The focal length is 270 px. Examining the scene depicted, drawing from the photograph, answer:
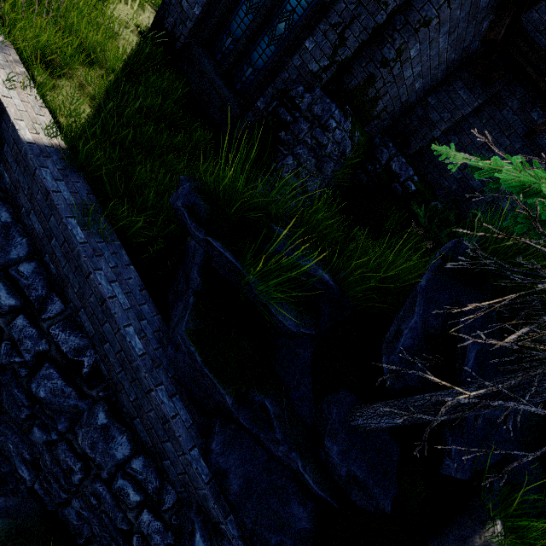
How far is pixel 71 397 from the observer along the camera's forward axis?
10.8 feet

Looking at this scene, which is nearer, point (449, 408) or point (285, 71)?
point (449, 408)

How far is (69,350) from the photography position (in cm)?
338

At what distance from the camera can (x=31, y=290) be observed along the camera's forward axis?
3.50 m

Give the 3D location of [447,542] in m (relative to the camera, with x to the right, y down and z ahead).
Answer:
(1.46, 2.25, 2.28)

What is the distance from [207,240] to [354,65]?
16.8ft

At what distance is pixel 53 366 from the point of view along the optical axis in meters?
3.34

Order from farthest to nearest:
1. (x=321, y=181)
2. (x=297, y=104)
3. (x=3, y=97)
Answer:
1. (x=321, y=181)
2. (x=297, y=104)
3. (x=3, y=97)

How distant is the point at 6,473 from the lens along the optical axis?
13.0 ft

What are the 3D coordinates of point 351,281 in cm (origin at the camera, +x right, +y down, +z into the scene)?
(106, 11, 368)

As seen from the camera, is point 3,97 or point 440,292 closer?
point 440,292

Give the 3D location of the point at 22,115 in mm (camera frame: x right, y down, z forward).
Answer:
(-3237, -2035, 3529)

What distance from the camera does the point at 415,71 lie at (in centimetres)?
594

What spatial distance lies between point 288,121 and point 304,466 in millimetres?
5997

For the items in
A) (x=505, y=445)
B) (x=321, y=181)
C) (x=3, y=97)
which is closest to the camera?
(x=505, y=445)

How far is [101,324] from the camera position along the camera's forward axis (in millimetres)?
3230

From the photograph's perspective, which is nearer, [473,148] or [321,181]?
[321,181]

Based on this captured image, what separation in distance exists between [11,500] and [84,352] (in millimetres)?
2181

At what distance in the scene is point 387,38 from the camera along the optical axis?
16.7ft

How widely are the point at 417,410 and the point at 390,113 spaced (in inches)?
290

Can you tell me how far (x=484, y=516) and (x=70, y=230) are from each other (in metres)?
4.89

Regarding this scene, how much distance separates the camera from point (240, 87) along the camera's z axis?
6.91 m

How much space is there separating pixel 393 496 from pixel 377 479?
0.20 meters
